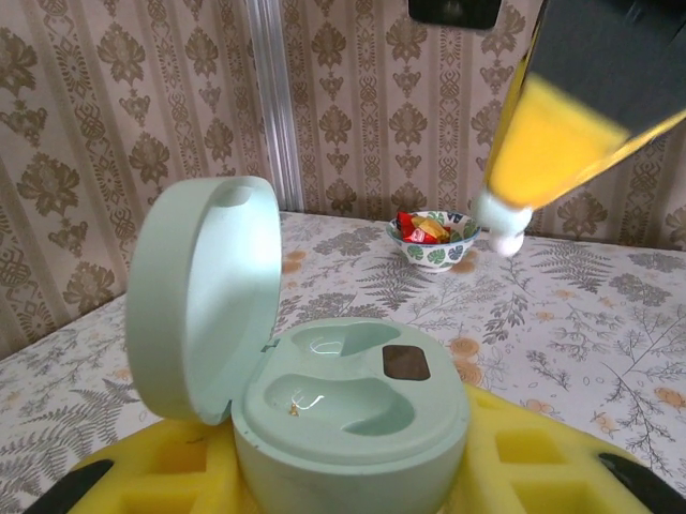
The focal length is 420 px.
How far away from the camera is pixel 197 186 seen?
2.41 inches

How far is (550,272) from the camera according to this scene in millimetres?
528

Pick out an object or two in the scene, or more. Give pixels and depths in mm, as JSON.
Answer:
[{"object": "charging case", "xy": [354, 411], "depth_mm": 67}]

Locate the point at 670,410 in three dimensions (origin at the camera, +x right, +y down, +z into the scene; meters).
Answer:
(0.248, 0.117, 0.316)

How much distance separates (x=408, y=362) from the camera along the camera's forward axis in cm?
7.9

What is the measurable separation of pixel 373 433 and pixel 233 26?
783mm

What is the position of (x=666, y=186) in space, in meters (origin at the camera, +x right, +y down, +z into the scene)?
(0.445, -0.099, 0.576)

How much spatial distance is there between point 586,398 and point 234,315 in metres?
0.344

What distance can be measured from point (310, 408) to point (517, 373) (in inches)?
13.65

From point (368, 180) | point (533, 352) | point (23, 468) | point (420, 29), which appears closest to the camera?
point (23, 468)

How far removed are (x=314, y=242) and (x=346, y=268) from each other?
4.59 inches

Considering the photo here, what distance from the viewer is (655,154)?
0.567 m

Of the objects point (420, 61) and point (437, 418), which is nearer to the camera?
point (437, 418)

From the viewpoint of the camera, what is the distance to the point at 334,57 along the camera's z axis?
0.720 metres

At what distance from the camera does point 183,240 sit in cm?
5.2

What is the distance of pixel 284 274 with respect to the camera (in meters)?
0.579

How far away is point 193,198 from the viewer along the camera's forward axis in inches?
2.29
